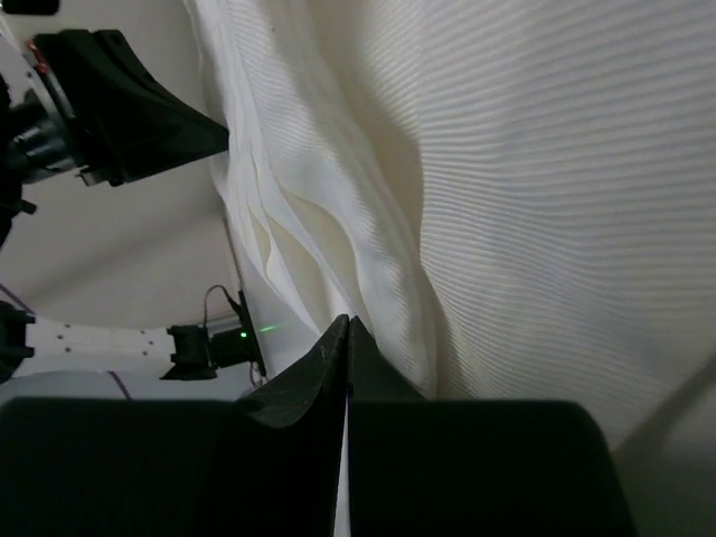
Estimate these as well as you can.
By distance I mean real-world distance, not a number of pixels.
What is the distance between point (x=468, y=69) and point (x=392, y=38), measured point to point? approximately 3 centimetres
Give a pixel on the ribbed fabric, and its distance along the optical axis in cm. (x=470, y=168), 9 centimetres
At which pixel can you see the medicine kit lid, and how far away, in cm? can't see any medicine kit lid
